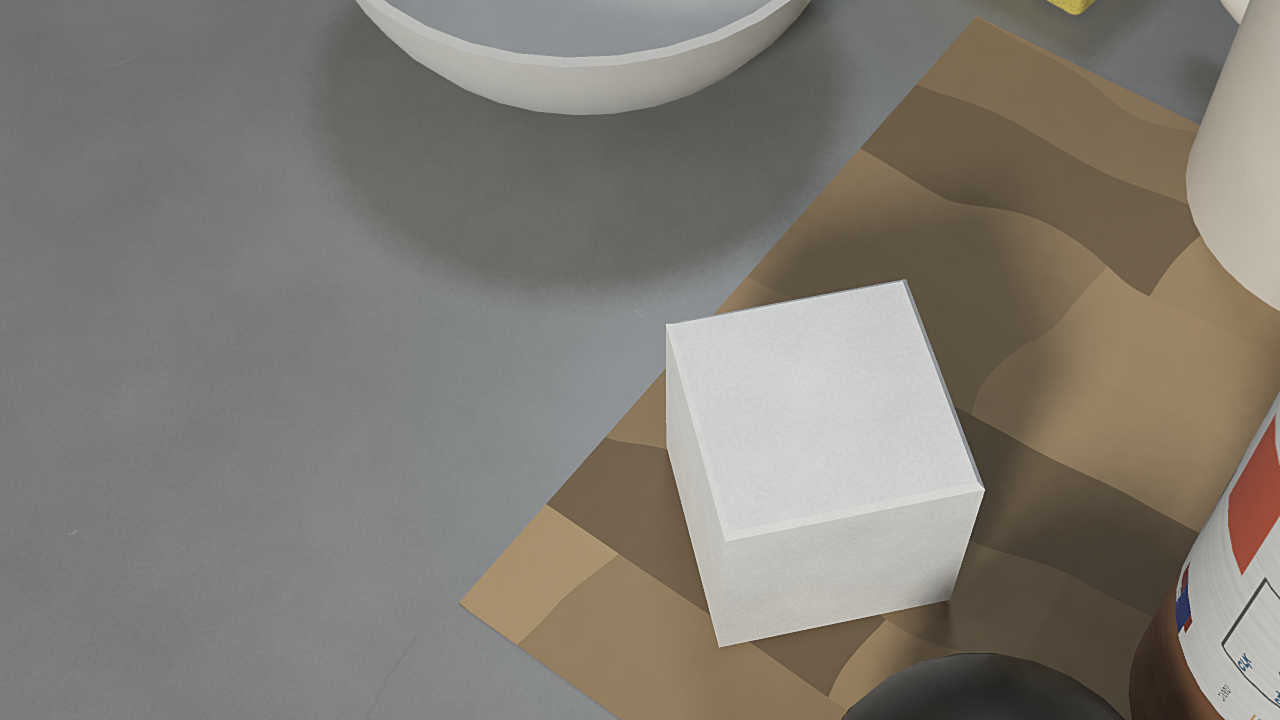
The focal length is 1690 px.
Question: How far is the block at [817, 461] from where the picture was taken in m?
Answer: 0.329m

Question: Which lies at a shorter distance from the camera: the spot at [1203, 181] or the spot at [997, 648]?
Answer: The spot at [997, 648]

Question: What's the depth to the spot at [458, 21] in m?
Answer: 0.460m

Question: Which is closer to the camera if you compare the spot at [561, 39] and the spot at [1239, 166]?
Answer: The spot at [1239, 166]

